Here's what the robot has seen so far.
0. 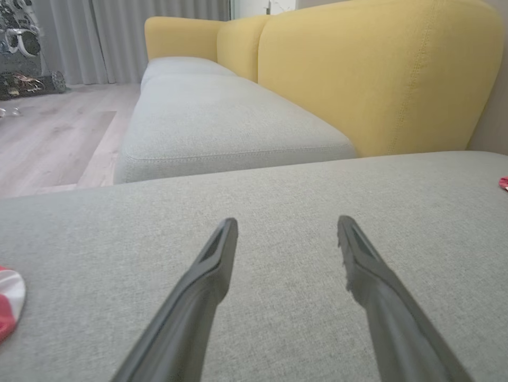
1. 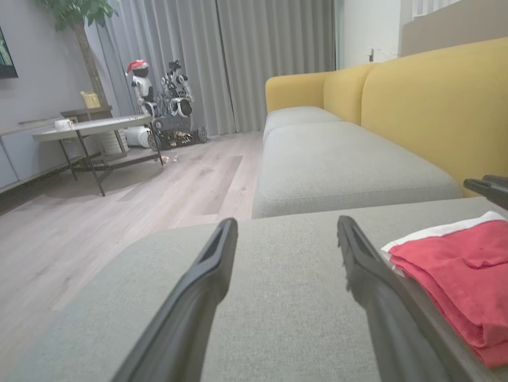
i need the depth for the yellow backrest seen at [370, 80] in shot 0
63.1 cm
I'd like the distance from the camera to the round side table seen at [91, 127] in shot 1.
180.6 cm
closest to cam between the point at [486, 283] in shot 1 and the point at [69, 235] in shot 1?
the point at [486, 283] in shot 1
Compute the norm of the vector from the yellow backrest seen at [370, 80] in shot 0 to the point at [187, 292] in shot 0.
70.9 cm
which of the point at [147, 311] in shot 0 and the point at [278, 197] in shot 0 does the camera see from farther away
the point at [278, 197] in shot 0
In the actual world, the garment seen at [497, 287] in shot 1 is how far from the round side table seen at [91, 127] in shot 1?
210.7 cm
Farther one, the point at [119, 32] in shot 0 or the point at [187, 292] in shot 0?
the point at [119, 32] in shot 0
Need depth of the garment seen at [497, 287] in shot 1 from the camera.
19.5 cm
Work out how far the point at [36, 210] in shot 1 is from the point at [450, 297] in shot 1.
227.2 cm
